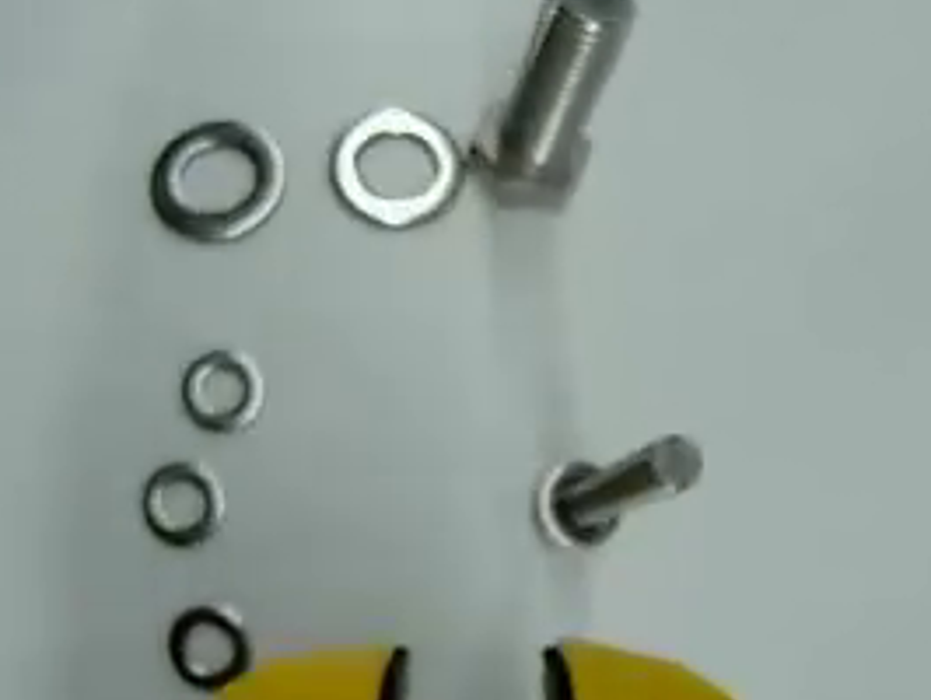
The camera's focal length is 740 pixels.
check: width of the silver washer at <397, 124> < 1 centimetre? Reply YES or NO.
NO.
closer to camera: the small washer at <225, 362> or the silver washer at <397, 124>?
The small washer.
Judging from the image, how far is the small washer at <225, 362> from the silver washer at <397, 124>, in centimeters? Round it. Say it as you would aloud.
Eight centimetres.
